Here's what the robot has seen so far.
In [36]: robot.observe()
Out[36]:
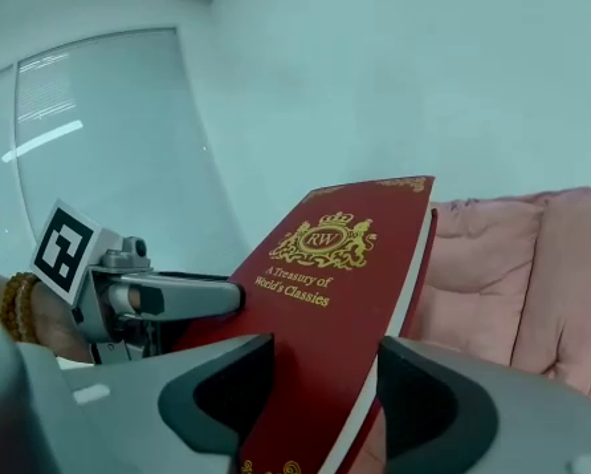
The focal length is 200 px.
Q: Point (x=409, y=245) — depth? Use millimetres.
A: About 118 millimetres.
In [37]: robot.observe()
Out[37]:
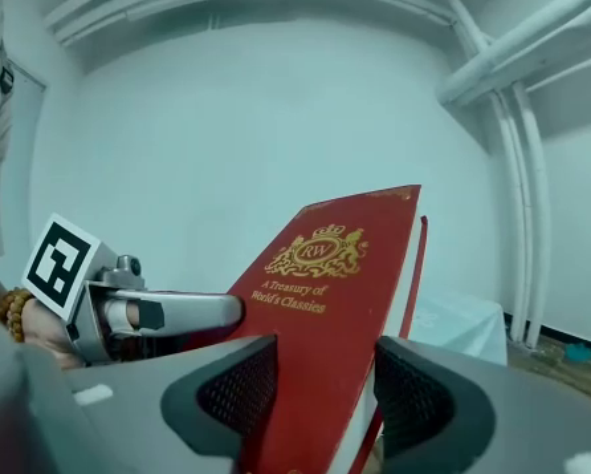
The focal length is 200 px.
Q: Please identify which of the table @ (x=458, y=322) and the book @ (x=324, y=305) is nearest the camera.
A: Going with the book.
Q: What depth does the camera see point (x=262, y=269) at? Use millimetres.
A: About 165 millimetres.
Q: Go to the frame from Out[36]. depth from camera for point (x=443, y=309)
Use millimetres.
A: Looks like 420 millimetres.
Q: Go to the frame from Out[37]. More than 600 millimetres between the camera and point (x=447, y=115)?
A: Yes
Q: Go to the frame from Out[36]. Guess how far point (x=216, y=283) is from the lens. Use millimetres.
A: Depth: 157 millimetres.
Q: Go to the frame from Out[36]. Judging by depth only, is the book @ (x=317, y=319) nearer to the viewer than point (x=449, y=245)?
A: Yes
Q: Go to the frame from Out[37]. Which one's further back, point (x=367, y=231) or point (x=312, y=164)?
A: I think point (x=312, y=164).
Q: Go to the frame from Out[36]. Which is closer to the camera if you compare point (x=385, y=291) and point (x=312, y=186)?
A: Point (x=385, y=291) is closest.
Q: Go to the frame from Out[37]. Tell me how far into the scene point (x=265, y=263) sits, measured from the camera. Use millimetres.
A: Roughly 170 millimetres.
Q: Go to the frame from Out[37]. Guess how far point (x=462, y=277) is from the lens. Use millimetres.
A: Looks like 1226 millimetres.
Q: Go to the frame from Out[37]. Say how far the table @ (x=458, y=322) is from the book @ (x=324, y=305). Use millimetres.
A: About 841 millimetres apart.
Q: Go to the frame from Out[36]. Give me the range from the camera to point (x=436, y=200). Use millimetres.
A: Roughly 606 millimetres from the viewpoint.
